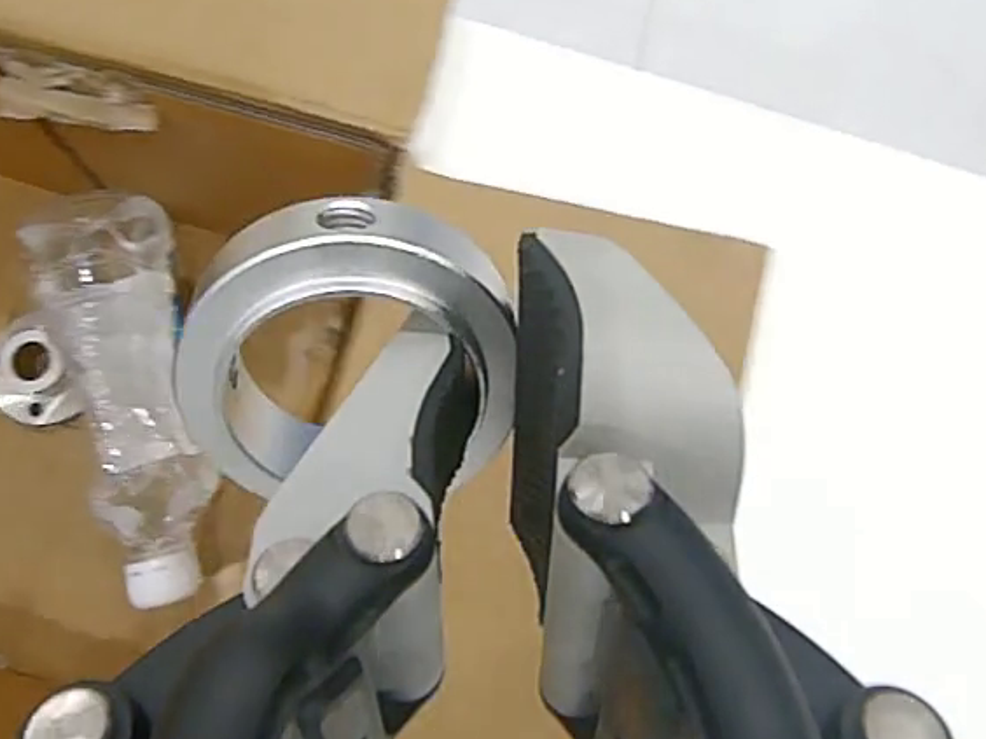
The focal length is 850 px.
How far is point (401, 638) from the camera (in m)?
0.084
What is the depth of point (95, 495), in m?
0.375
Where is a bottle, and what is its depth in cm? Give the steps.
Location: (118, 379)
Endpoints: (88, 198), (169, 602)
Size in pixels = sqrt((169 - 88)^2 + (602 - 198)^2) = 412 px
Actual size: about 18.6 cm
Depth = focal length * actual size / size in pixels = 850 * 18.6 / 412 = 38.4 cm
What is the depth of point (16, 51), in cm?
28.9
